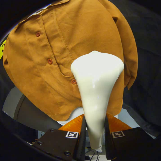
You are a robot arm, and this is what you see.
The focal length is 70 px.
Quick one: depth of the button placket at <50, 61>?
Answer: about 0.166 metres
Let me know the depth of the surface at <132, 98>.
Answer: about 0.668 metres
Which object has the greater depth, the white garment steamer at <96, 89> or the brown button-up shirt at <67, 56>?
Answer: the brown button-up shirt
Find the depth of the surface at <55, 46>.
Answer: about 0.146 metres
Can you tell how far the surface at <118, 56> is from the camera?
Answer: about 0.151 metres
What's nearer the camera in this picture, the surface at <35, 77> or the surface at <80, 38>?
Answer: the surface at <80, 38>
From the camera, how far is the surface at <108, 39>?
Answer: about 0.132 metres
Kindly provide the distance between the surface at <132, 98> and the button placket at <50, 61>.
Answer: about 0.881 metres
